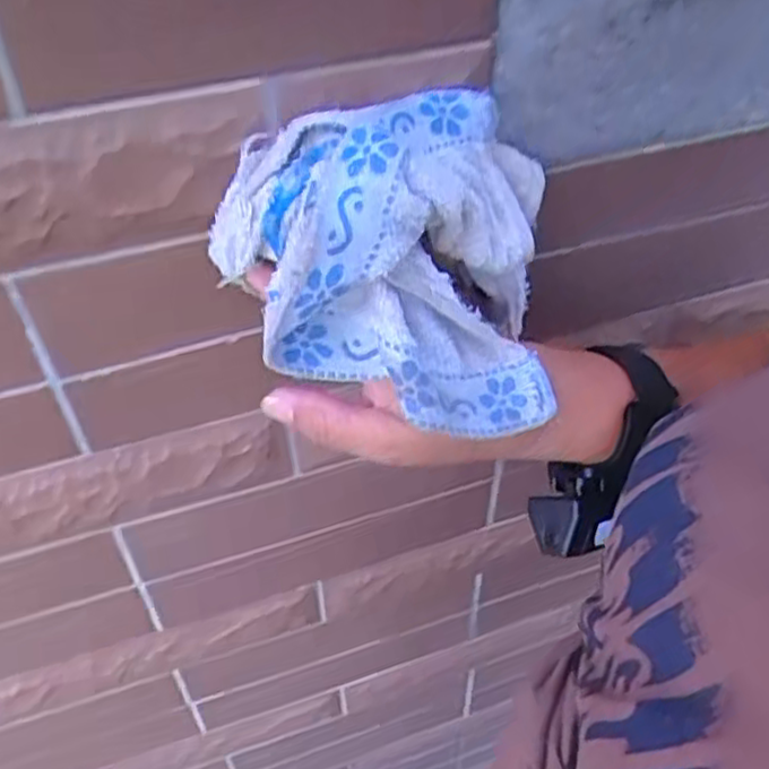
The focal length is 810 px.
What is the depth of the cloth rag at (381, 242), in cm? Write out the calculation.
Endpoints: (432, 89), (429, 430)
Physical size ≈ 13.9 cm
Size in the image = √((432 - 429)² + (430 - 89)²) = 341 px
Distance from the camera = focal length × physical size / size in the image = 810 × 13.9 / 341 = 33.0 cm
